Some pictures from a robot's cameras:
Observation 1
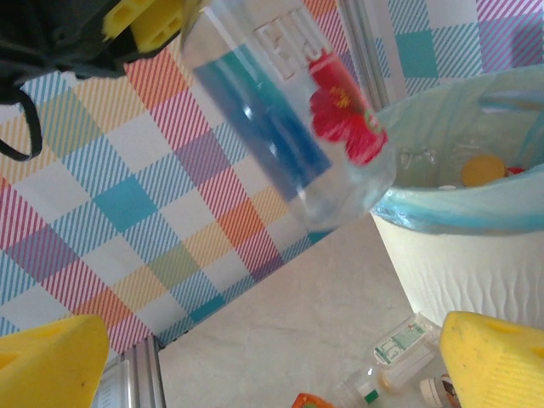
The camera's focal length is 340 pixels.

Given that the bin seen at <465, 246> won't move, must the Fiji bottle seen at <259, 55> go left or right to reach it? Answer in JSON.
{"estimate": "right"}

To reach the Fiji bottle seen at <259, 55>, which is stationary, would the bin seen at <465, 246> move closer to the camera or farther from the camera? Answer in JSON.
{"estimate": "closer"}

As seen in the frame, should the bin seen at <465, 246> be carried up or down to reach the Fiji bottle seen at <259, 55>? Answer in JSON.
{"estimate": "up"}

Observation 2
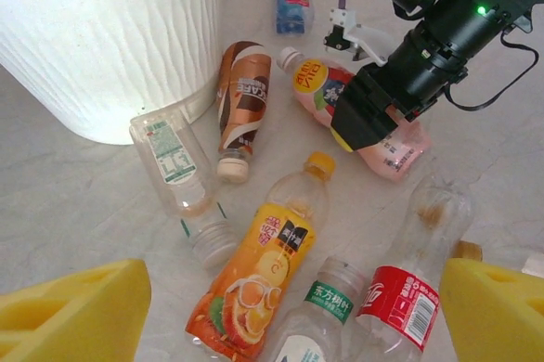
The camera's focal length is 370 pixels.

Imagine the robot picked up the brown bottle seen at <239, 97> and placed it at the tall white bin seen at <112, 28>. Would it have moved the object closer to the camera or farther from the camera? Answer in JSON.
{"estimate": "closer"}

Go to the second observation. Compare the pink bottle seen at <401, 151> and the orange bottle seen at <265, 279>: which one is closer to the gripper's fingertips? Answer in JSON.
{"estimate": "orange bottle"}

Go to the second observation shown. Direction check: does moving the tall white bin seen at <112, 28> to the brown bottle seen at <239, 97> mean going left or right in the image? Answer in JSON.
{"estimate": "right"}

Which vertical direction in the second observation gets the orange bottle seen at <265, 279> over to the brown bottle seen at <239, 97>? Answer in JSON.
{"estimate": "up"}

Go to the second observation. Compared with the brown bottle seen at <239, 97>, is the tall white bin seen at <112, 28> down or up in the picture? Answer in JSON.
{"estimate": "up"}

